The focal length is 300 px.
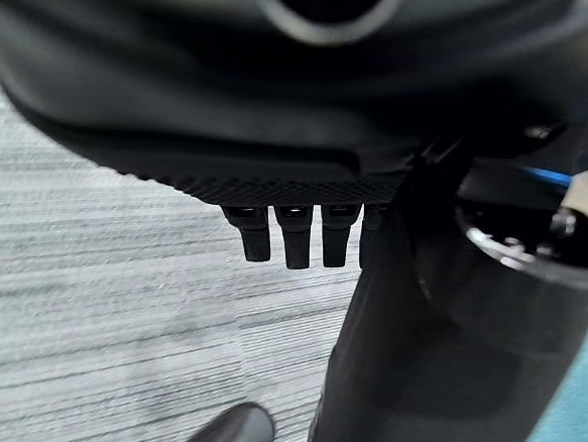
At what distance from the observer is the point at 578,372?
20.5cm

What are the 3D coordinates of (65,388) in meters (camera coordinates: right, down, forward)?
(-0.302, 0.221, 0.417)

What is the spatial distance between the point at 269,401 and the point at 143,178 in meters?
0.470

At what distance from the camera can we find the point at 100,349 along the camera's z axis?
0.442m

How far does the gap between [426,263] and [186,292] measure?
1.587 ft

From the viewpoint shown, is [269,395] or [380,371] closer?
[380,371]

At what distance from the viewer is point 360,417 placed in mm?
75

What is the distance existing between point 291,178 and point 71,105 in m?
0.044

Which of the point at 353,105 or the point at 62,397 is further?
the point at 62,397

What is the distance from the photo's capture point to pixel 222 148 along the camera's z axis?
0.065 m

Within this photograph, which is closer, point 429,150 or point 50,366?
point 429,150

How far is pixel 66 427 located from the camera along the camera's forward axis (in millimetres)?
400

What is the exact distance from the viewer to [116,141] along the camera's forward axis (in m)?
0.064

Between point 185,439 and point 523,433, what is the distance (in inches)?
18.98

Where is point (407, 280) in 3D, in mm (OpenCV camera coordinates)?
(24, 12, 62)

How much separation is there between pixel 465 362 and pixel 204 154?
68 millimetres

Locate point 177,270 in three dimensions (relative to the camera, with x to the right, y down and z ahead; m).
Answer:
(-0.184, 0.080, 0.498)

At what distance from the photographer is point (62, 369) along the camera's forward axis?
1.391 feet

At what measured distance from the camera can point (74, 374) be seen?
424 mm

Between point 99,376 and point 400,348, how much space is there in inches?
19.69

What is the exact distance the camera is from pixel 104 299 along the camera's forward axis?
467 millimetres
